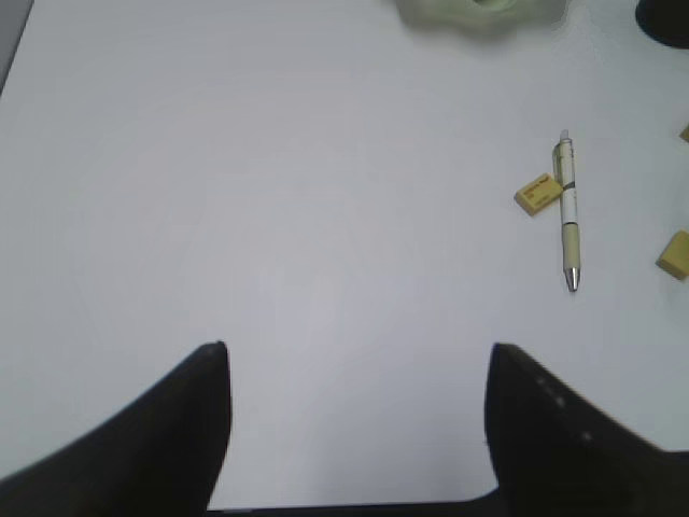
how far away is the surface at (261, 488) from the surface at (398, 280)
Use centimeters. Estimated: 16.9 centimeters.
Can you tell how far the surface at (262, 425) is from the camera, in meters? Looks like 0.353 meters.
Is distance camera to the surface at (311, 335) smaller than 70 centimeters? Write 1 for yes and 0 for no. 1
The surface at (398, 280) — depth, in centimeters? Depth: 40.0 centimeters.
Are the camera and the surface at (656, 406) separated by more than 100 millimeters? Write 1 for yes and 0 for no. 1
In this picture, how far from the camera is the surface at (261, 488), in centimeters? I'd say 33.6 centimeters.
